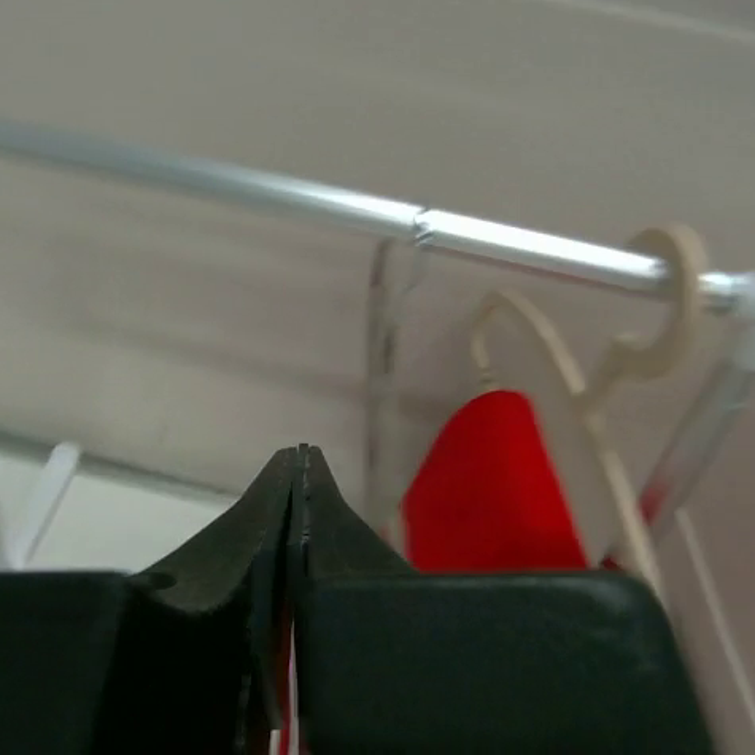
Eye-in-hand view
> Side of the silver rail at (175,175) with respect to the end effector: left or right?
Measured against the claw, the silver rail at (175,175) lies left.
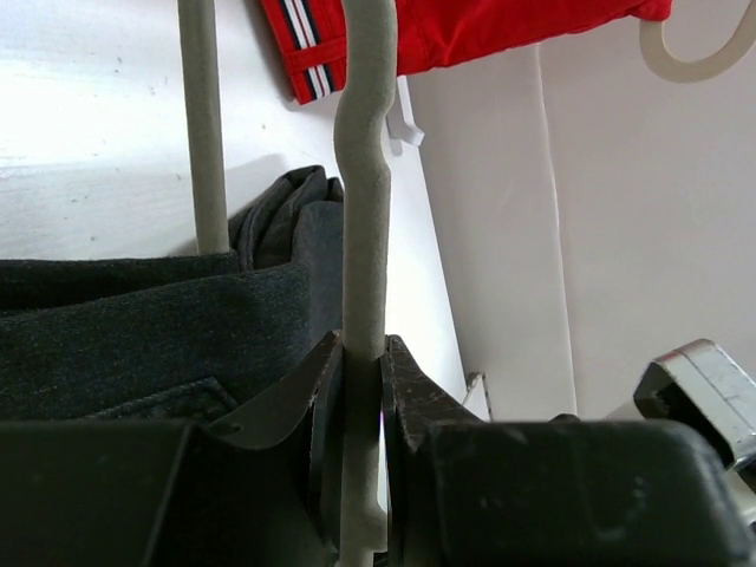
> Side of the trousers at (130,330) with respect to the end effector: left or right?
Measured against the claw, the trousers at (130,330) lies left.
